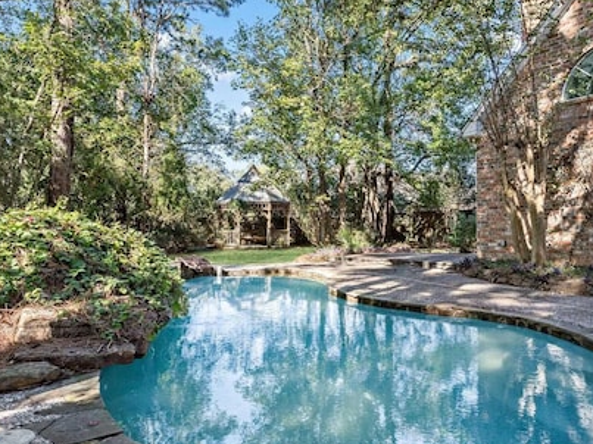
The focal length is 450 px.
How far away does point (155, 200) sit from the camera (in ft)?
61.2

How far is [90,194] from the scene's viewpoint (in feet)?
51.0

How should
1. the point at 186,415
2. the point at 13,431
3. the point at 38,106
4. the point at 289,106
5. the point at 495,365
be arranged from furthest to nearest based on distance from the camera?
the point at 289,106 > the point at 38,106 > the point at 495,365 > the point at 186,415 > the point at 13,431

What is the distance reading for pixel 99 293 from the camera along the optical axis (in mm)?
5409

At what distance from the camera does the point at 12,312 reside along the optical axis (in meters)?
4.88

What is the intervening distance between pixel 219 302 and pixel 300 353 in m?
4.26

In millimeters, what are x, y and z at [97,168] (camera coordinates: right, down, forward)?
(-6321, -1702, 15064)

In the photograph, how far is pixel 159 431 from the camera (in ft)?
12.5

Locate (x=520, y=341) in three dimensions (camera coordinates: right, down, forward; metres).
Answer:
(3.00, 1.61, 5.66)

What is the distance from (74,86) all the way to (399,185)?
17.3 meters

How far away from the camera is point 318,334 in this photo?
7.18 meters

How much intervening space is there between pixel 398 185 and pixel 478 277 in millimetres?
14025

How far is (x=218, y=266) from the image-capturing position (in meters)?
14.1

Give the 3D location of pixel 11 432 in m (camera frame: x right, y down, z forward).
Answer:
(-1.82, 1.36, 2.99)

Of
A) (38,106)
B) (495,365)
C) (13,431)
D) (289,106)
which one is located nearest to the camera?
(13,431)

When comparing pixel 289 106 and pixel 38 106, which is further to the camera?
pixel 289 106

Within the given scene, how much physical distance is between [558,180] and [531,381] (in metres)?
7.38

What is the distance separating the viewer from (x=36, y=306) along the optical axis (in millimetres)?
4970

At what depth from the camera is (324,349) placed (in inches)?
250

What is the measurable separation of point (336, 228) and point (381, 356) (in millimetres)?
15625

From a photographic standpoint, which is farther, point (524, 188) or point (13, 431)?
point (524, 188)

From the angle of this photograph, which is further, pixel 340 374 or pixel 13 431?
pixel 340 374

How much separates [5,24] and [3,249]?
44.3 ft
